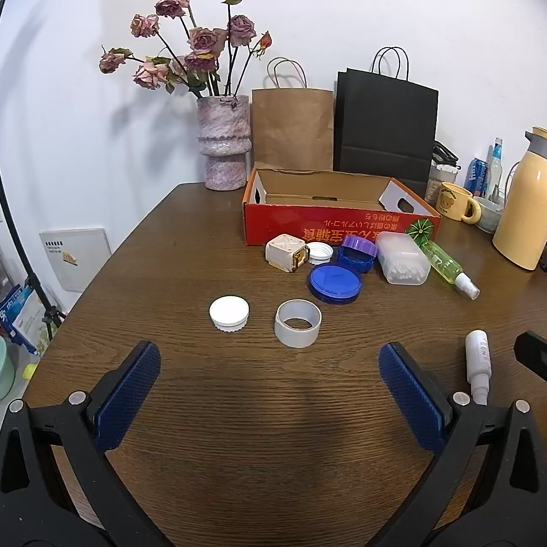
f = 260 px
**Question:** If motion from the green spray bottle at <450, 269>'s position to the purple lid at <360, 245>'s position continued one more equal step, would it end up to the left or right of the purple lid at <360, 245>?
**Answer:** left

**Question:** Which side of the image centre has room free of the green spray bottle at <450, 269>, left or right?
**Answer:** left

